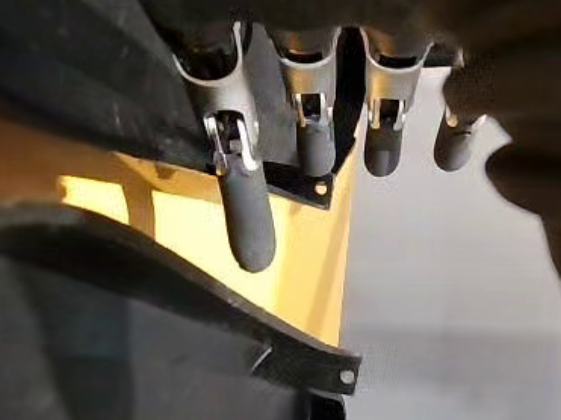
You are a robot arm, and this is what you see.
### Which has the larger distance to the camera, point x=291, y=378 or point x=123, y=136?
point x=291, y=378

### For my depth test, please say which of point x=466, y=292 and point x=307, y=89 is the farther object.
point x=466, y=292

### Ranking point x=297, y=0 and point x=301, y=156 by distance from the camera, which comes out farther?
point x=301, y=156

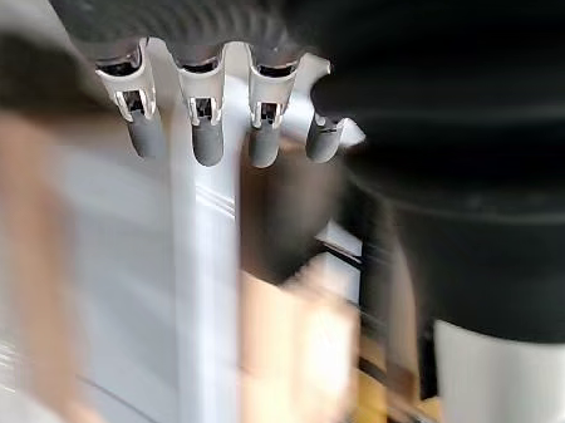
### Which has the larger distance to the camera, point x=25, y=323 or point x=259, y=147?
point x=25, y=323

### For my depth test, please say which of point x=501, y=191 and point x=421, y=335 is the farther object.
point x=421, y=335

### Ranking point x=430, y=290 and point x=122, y=38 by distance from the camera, which comes out farther?
point x=122, y=38

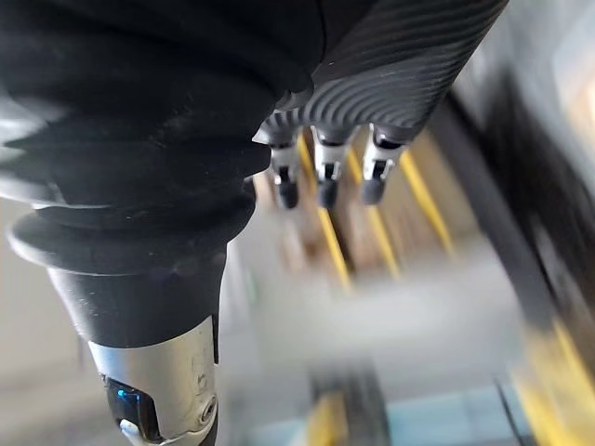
### Which has the larger distance to the camera, point x=352, y=125 or point x=103, y=179?
point x=352, y=125

### Ranking point x=168, y=274 and point x=193, y=371 by distance from the camera, which comes out farther?
point x=193, y=371

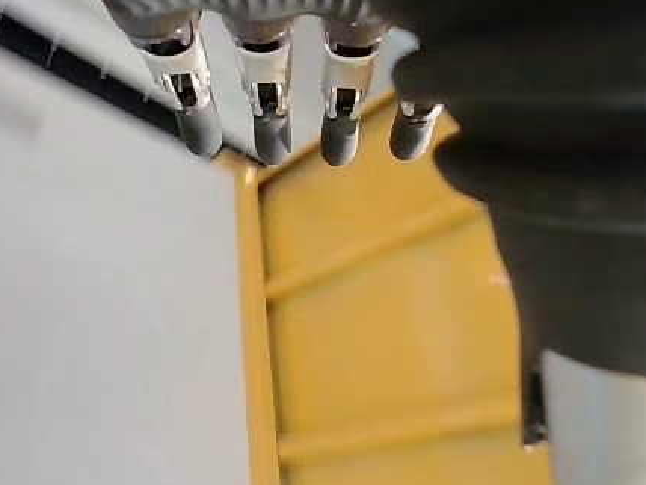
### Which has the larger distance to the camera, point x=261, y=53 or point x=616, y=126?
point x=261, y=53

